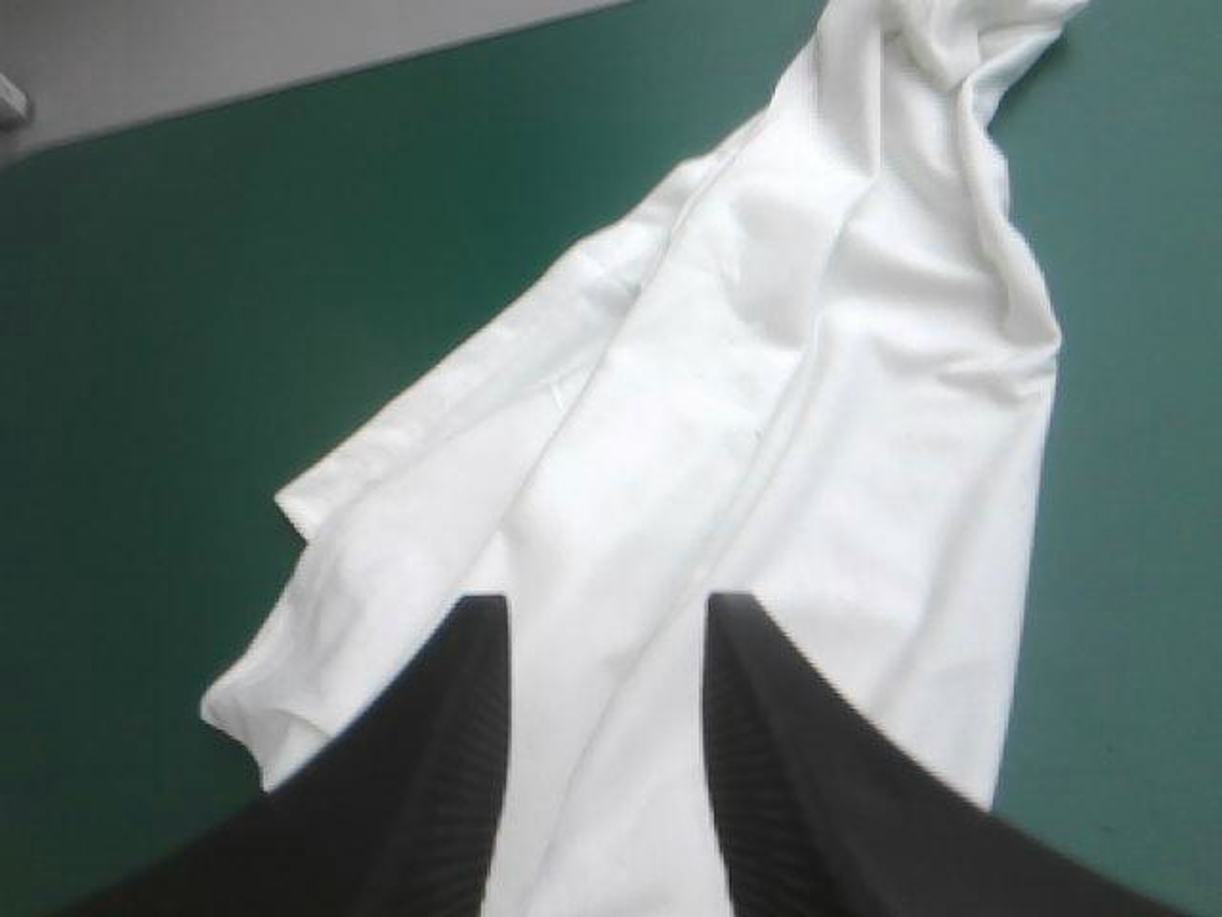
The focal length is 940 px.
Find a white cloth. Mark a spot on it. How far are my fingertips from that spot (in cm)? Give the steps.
Where the fingertips would meet: pixel (615, 659), depth ≈ 12.0 cm
White cloth: pixel (774, 390), depth ≈ 35.6 cm
Forward = object depth − fingertip depth = 35.6 − 12.0 = 23.6 cm
Right of the fingertips ≈ 6.3 cm
Down from the fingertips ≈ -3.9 cm
Distance = √(forward² + right² + down²) = √(23.6² + 6.3² + (-3.9)²) = 24.7 cm
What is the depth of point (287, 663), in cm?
34.1
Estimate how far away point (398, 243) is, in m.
0.44
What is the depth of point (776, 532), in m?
0.34
